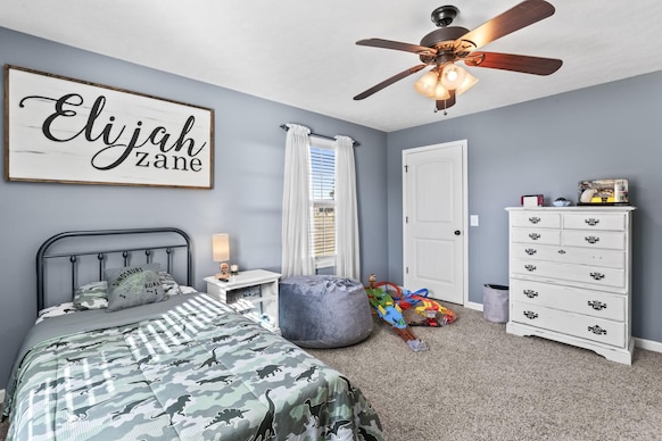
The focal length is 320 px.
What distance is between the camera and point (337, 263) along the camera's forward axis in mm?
4303

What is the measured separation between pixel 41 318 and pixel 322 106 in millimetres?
3198

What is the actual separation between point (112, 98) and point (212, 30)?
1062mm

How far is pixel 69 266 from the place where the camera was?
8.01 ft

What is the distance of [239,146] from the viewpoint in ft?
11.1

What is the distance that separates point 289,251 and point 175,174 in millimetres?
1469

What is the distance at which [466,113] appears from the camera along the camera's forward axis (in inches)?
163

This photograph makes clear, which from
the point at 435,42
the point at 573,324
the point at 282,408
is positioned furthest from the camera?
the point at 573,324

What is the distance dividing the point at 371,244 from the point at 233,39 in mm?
3366

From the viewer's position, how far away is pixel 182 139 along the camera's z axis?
9.70 feet

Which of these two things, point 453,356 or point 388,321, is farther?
point 388,321

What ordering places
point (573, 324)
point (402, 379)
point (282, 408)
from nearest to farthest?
1. point (282, 408)
2. point (402, 379)
3. point (573, 324)

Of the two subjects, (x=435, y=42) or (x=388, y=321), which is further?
(x=388, y=321)

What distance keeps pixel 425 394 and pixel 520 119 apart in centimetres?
321

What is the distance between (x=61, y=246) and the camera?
241cm

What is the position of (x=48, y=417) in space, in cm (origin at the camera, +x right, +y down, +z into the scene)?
(-97, 67, 111)

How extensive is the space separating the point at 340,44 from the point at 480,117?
2.49 m

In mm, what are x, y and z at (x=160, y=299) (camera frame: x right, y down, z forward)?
(-1263, 586, 2410)

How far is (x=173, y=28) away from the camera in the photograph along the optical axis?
7.20 feet

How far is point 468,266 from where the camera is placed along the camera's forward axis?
4.27 m

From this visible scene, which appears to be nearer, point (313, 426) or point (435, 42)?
point (313, 426)

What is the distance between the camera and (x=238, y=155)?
3388mm

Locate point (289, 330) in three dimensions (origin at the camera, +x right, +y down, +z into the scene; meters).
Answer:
(-0.41, 1.07, 3.18)
